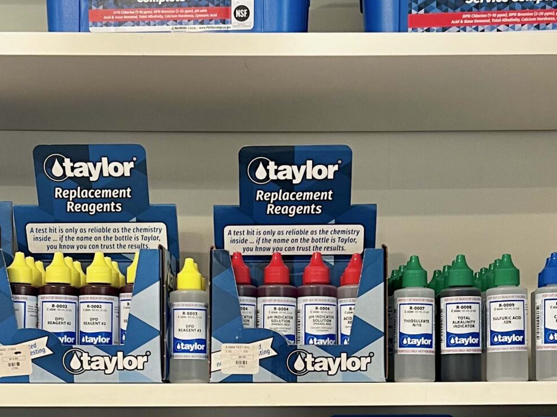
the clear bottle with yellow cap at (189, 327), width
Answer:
roughly 0.03 m
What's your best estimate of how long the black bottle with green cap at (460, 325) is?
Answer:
roughly 0.12 m
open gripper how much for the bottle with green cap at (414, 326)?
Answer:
roughly 0.04 m
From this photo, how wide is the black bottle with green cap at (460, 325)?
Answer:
roughly 0.04 m
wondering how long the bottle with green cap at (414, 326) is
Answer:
roughly 0.12 m
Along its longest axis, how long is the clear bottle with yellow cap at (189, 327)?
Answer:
roughly 0.11 m
